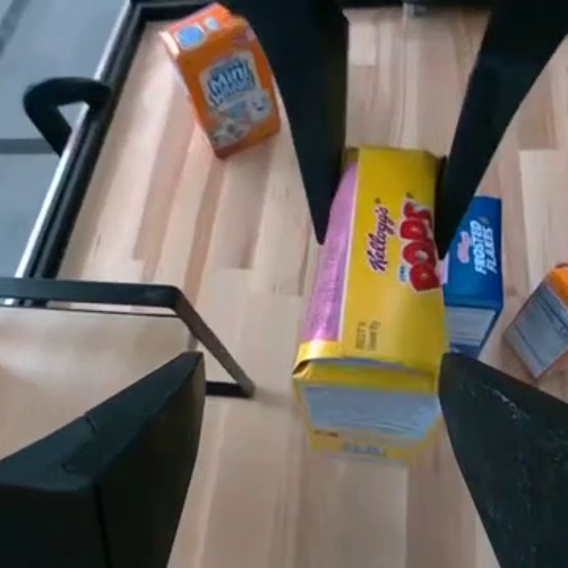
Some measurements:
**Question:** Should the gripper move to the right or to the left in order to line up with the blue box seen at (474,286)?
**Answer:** right

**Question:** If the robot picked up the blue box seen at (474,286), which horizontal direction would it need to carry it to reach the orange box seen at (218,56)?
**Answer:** left

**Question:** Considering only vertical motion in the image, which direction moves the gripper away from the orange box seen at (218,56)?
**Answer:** down

